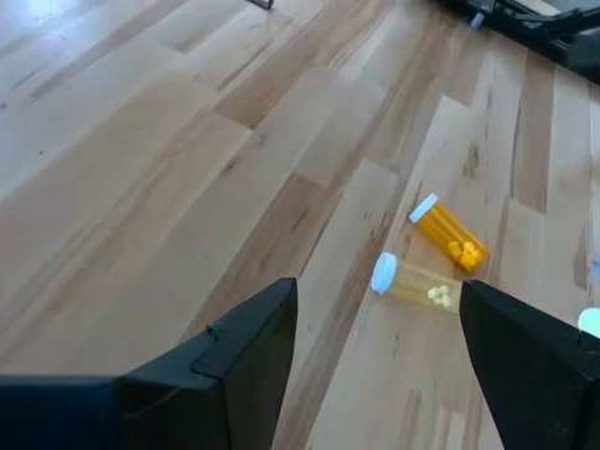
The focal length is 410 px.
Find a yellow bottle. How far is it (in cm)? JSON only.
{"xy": [431, 218], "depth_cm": 30.8}
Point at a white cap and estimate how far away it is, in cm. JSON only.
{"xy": [385, 269], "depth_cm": 26.5}
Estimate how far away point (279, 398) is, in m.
0.09
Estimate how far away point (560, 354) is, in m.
0.07
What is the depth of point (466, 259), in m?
0.31
